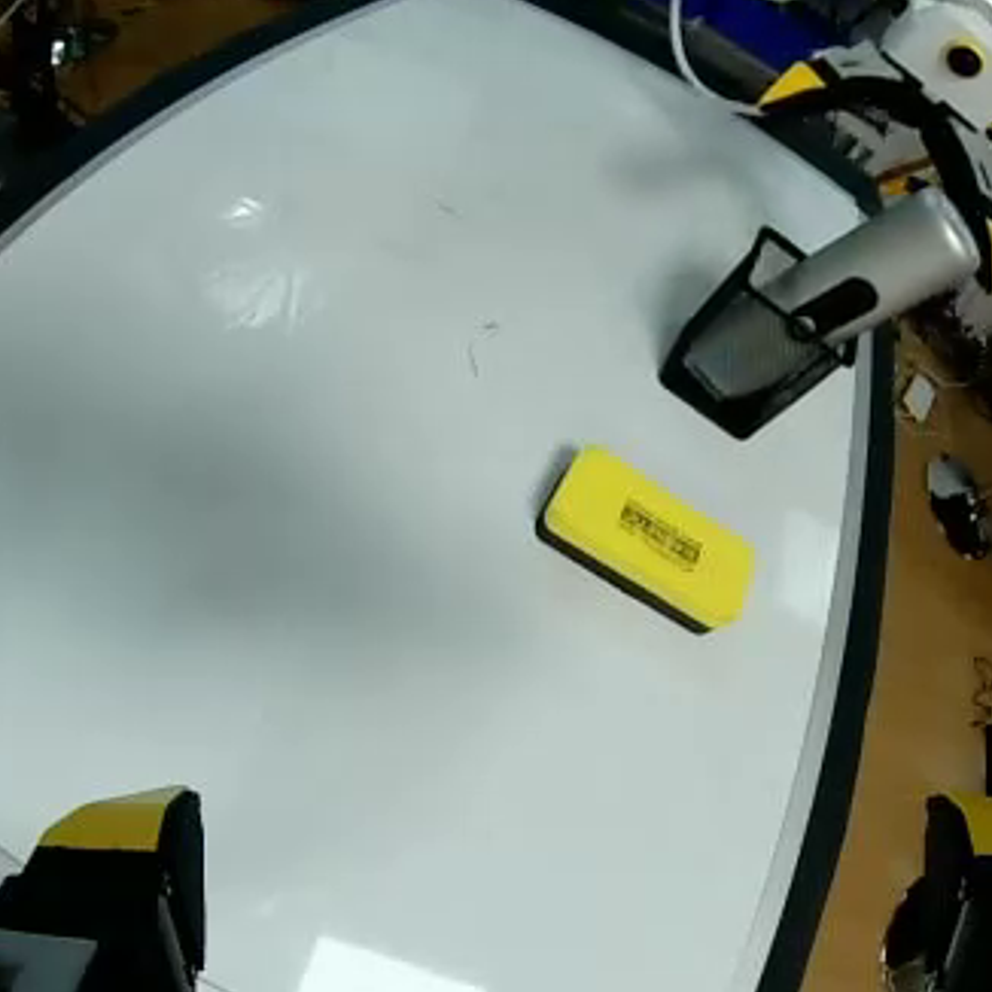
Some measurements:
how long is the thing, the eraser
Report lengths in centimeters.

11.4

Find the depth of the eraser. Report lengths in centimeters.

31.2

